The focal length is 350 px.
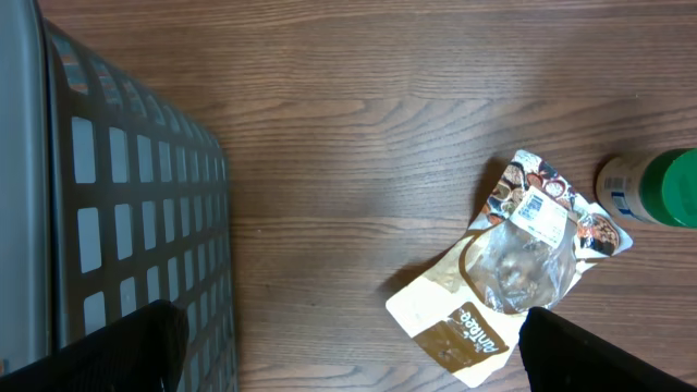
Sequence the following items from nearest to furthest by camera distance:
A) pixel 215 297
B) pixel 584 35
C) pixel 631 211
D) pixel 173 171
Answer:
pixel 173 171 → pixel 215 297 → pixel 631 211 → pixel 584 35

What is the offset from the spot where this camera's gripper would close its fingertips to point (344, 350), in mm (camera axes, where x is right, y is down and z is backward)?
(-5, 132, -288)

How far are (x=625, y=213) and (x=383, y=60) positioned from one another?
0.278 meters

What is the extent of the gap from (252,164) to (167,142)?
16.4 centimetres

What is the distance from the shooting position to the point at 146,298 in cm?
17.6

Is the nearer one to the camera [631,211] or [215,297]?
[215,297]

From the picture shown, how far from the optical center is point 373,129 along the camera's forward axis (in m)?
0.370

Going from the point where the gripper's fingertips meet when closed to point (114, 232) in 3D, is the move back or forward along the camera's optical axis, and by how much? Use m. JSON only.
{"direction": "forward", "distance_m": 0.057}

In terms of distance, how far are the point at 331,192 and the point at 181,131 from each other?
6.73 inches

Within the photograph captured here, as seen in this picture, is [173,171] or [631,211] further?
[631,211]

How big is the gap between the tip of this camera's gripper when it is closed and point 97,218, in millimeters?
112

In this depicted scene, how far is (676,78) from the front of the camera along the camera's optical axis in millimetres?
354

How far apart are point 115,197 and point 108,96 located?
4.4 cm

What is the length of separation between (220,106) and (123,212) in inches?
9.56

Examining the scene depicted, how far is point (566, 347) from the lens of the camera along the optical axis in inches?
3.02

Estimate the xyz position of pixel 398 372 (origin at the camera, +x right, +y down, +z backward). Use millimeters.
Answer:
(52, 190, -382)

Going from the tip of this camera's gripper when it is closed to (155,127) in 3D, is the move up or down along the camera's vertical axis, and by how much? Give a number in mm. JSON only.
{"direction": "up", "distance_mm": 73}

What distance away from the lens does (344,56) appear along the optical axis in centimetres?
36.8

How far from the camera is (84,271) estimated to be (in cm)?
13.0

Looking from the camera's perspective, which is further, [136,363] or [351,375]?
[351,375]

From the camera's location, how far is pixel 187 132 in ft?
0.831

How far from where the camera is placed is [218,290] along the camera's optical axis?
0.304 m

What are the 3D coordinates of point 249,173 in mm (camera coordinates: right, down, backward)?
(-107, -25, -378)

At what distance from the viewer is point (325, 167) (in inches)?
14.73

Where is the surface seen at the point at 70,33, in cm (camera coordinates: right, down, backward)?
(-30.2, -17.8, -37.8)

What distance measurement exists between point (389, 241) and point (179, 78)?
0.931ft

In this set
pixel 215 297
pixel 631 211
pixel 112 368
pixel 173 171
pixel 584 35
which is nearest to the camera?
pixel 112 368
